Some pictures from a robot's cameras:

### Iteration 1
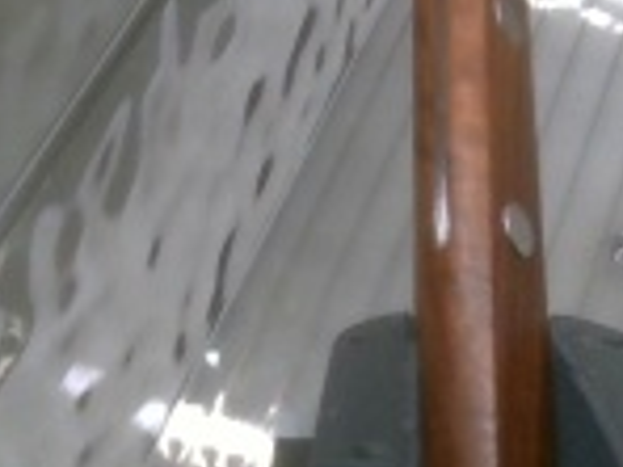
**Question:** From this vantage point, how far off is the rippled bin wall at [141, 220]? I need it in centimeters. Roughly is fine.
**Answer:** 15 cm

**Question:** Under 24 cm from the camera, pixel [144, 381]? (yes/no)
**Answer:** yes

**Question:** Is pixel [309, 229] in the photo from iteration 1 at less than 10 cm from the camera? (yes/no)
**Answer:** no

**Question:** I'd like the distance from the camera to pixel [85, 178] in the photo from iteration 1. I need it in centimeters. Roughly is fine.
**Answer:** 13 cm


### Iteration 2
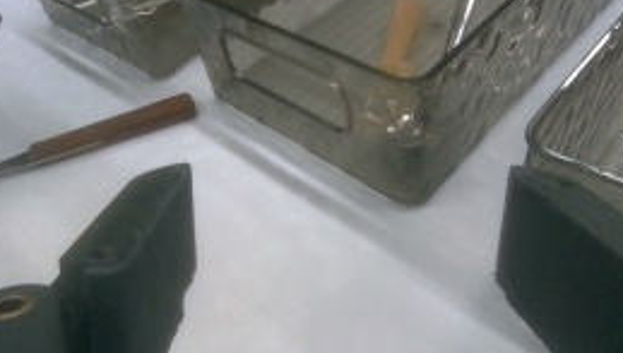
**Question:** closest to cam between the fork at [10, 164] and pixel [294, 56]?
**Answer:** pixel [294, 56]

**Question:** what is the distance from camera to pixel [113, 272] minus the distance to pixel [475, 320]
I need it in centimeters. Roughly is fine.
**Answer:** -14 cm


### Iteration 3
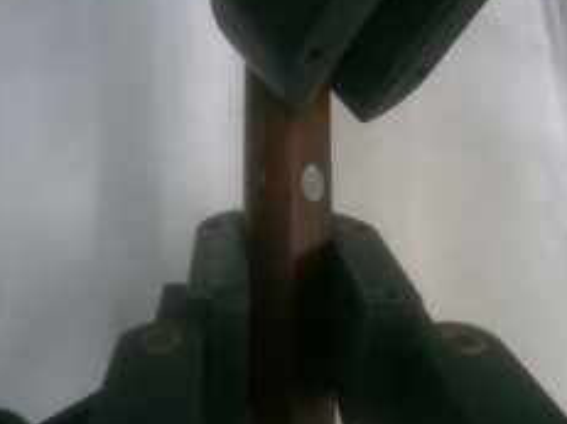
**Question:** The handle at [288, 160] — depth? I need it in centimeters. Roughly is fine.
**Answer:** 8 cm

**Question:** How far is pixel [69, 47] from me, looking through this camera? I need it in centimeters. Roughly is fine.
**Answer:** 12 cm

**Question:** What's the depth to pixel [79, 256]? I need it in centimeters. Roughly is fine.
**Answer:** 11 cm


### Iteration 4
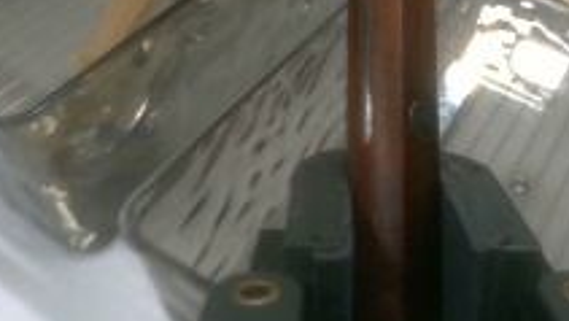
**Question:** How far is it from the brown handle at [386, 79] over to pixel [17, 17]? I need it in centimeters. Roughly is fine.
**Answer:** 27 cm

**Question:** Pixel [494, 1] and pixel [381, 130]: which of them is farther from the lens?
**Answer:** pixel [494, 1]

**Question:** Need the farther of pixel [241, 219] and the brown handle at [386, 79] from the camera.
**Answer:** pixel [241, 219]


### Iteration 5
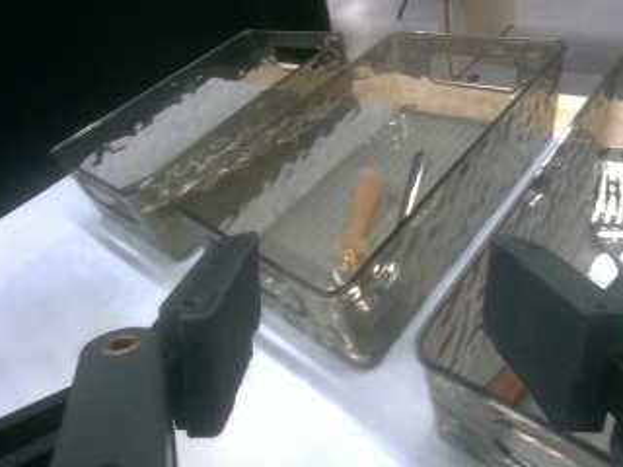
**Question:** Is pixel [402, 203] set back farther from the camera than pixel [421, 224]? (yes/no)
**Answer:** yes

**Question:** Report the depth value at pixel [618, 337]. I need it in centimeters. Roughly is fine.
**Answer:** 7 cm

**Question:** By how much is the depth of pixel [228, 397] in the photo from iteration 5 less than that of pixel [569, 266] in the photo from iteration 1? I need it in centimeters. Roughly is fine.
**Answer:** 12 cm

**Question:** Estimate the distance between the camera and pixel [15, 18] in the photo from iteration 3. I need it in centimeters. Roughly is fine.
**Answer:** 12 cm

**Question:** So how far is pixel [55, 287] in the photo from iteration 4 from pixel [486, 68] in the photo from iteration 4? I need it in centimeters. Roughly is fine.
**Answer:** 21 cm

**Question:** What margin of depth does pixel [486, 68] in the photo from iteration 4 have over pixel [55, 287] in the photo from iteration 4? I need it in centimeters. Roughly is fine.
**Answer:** 7 cm

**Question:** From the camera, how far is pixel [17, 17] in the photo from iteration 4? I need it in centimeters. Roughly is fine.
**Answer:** 30 cm

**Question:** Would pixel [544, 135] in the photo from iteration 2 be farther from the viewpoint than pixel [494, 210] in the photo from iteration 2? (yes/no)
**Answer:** no

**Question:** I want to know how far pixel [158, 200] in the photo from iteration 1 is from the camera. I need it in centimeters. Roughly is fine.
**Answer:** 15 cm

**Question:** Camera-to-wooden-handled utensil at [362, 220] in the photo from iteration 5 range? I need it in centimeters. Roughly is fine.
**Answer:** 31 cm

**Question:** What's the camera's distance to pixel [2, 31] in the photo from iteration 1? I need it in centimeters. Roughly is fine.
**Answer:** 17 cm

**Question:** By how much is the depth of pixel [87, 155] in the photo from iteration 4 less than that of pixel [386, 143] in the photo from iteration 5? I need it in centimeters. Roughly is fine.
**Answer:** 20 cm

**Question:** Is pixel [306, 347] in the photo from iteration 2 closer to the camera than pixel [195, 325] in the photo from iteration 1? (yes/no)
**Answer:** no

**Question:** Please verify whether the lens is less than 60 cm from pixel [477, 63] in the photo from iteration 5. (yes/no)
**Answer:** yes

